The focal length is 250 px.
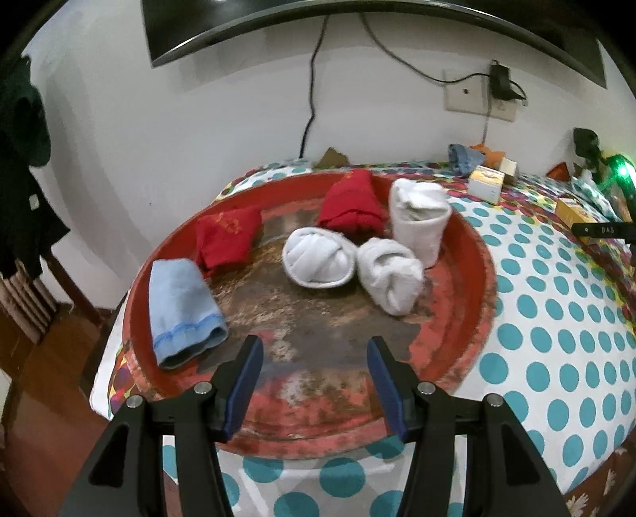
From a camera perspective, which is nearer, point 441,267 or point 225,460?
point 225,460

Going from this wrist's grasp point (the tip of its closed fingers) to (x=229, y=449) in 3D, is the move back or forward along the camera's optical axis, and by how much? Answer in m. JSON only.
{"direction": "back", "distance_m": 0.046}

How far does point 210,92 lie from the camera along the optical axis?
35.9 cm

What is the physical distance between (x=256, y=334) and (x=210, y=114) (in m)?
0.47

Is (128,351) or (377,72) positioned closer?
(128,351)

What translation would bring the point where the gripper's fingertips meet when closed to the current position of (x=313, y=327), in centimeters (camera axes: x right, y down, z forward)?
(0.0, 0.4, 4.8)

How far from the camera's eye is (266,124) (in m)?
0.41

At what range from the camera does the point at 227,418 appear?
6.5 cm

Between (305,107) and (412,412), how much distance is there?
1.563 feet

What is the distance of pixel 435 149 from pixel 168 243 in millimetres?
484

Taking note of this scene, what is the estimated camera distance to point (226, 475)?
0.333ft

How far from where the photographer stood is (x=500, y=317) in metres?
0.15

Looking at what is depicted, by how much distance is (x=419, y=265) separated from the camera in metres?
0.15

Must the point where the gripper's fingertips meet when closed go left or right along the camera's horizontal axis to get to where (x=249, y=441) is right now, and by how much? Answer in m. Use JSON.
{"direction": "left", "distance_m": 0.029}

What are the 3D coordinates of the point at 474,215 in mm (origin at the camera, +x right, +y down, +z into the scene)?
(205, -75, 259)

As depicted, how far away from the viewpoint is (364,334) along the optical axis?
0.17 meters

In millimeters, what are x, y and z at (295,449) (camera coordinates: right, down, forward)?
(-8, 73, 83)

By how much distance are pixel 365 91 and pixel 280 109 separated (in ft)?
0.54

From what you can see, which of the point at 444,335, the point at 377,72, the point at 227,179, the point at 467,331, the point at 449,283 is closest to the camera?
the point at 467,331

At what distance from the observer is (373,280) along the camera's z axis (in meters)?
0.17

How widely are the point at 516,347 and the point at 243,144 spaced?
53.8cm

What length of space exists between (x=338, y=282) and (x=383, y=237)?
8.4cm

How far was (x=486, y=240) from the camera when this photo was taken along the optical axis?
0.22 metres

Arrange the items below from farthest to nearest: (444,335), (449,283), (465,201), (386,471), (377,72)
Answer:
(377,72) > (465,201) > (449,283) > (444,335) > (386,471)

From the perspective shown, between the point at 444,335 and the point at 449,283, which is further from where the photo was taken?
the point at 449,283

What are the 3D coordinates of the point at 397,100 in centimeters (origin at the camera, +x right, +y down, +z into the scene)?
(15.2, -31.8, 34.4)

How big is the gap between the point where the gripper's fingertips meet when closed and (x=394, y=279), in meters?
0.07
